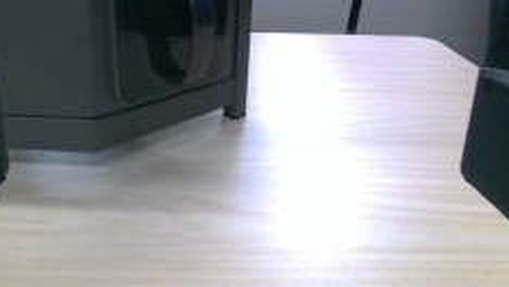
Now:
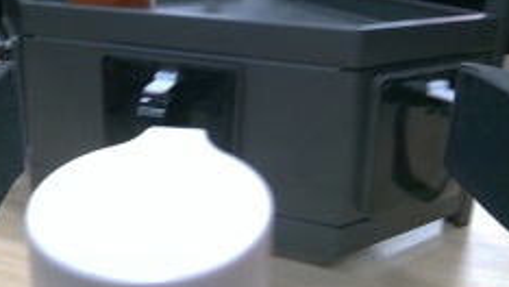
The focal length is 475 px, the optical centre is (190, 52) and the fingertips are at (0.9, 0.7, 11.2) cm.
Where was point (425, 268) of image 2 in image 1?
[195, 153]
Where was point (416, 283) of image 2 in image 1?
[182, 166]
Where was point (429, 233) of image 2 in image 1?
[206, 127]
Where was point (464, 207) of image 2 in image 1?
[238, 98]
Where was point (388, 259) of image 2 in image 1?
[159, 151]
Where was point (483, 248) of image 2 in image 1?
[261, 131]
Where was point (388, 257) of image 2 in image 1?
[160, 150]
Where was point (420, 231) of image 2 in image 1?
[196, 124]
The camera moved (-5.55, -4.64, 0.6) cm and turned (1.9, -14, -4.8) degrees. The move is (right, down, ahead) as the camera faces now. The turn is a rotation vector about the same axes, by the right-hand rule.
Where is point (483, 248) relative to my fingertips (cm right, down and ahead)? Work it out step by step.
In image 1: (261, 131)
Lens distortion: small
Corrected for the turn = (261, 131) rotated by (-1.9, 14, 4.8) degrees = (379, 165)
Shift in x = 379 - 483 = -104 px
Pixels from centre = 379 - 190 = 189 px
Depth = (focal length * move right - pixels from centre * move ahead) / shift = (475 * (-5.55) - 189 * 0.6) / (-104) = (-2636.25 - 113.4) / (-104) = -2749.65 / (-104) = 26.4 cm
Right of the camera ~ 16.5 cm
Down from the camera ~ 11.1 cm
Offset = (right, down, depth) - fingertips = (16.5, 11.1, 26.4) - (0.9, 0.7, 11.2) = (15.6, 10.4, 15.2) cm
Between the fingers? no
